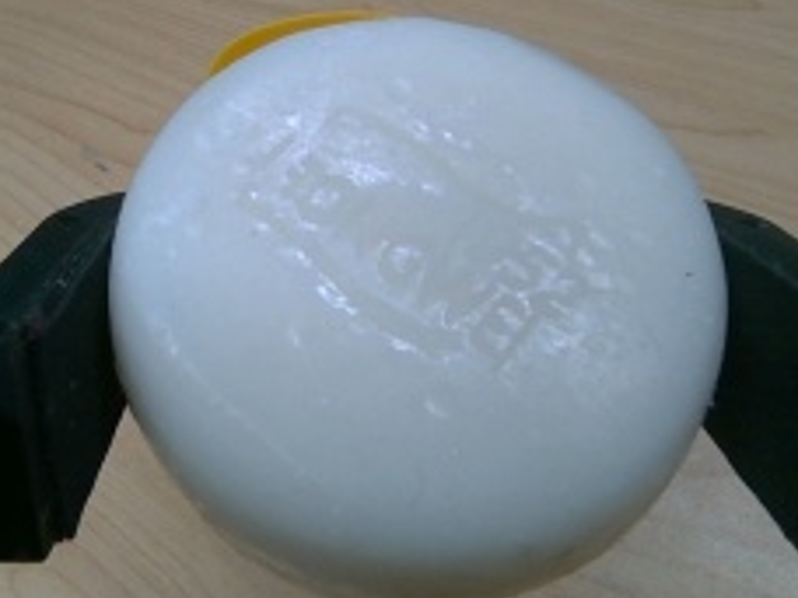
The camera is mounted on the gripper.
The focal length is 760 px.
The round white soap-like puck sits 7.2 cm from the camera.
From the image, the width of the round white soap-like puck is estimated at 6.2 cm.
